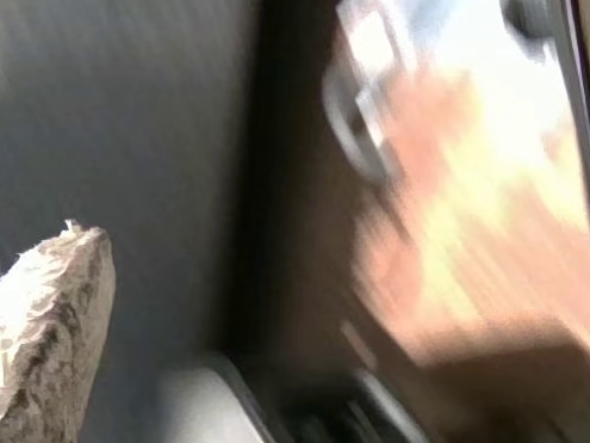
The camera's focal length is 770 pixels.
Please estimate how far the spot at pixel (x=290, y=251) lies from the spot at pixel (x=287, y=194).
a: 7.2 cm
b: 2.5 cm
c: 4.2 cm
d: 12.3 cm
a: 7.2 cm
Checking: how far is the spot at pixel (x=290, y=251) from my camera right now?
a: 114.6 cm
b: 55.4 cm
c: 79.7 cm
c: 79.7 cm
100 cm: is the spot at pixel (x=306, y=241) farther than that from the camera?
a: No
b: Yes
a: No
